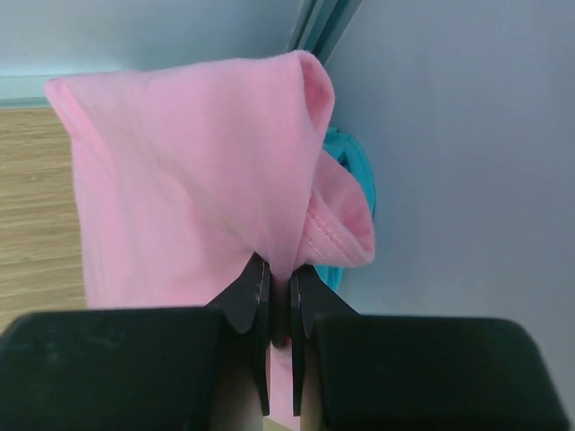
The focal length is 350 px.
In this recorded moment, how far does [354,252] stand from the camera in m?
0.116

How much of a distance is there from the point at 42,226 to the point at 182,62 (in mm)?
209

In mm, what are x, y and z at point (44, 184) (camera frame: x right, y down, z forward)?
(-233, -29, 332)

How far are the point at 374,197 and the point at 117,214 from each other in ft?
0.597

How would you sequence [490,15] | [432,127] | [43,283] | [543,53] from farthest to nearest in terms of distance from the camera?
[43,283] → [432,127] → [490,15] → [543,53]

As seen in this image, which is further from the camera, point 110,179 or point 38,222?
point 38,222

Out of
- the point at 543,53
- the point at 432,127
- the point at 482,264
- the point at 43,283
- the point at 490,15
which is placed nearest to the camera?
the point at 543,53

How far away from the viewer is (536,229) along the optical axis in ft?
0.455

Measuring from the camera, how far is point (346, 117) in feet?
1.017

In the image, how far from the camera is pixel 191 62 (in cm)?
35.5

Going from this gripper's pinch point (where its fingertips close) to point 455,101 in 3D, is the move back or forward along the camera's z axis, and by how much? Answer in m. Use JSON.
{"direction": "forward", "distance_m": 0.026}

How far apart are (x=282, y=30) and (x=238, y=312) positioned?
31.2cm

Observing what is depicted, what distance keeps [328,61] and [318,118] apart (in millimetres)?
248

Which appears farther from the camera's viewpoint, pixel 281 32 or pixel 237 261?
pixel 281 32

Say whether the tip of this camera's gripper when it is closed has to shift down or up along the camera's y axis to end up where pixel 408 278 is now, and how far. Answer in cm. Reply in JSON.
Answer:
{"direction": "down", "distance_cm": 2.6}

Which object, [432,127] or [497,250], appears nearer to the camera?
[497,250]

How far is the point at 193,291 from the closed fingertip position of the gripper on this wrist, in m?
0.059

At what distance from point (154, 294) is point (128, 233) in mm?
41

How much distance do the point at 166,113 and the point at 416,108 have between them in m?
0.141

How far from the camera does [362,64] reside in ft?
0.882

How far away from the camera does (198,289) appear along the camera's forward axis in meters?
0.178

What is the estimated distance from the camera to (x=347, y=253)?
0.115 m

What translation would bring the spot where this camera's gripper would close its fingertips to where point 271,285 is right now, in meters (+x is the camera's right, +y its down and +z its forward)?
(-0.003, 0.004, -0.037)

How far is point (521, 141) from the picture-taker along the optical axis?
0.141 metres

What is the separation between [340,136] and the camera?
0.299 m

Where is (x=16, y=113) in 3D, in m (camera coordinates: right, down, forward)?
(-0.260, -0.097, 0.332)

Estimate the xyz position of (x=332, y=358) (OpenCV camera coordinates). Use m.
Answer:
(0.005, 0.015, 0.037)
